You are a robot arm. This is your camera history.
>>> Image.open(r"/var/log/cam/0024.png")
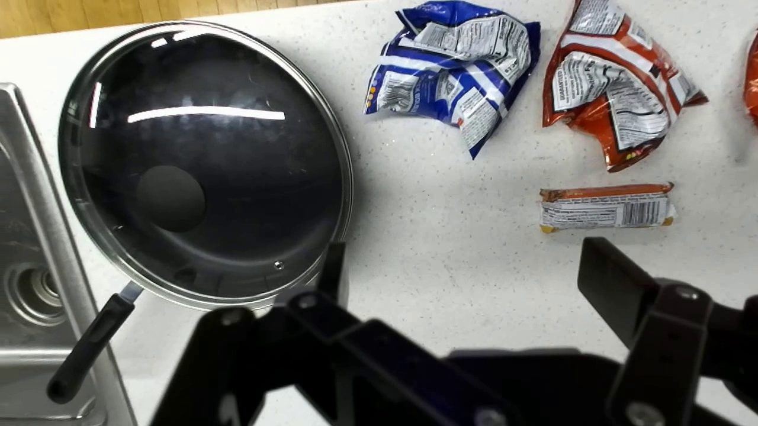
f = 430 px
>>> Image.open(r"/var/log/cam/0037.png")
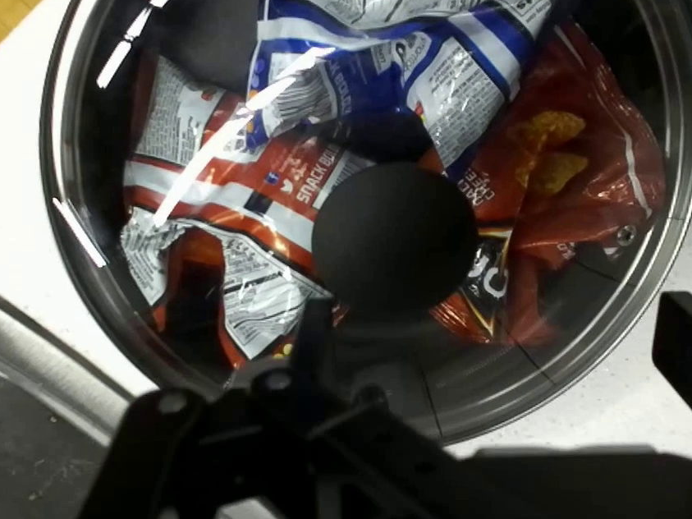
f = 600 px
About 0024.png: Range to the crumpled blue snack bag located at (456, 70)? It's about 38.1 cm away.
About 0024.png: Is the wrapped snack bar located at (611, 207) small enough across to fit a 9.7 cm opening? Yes.
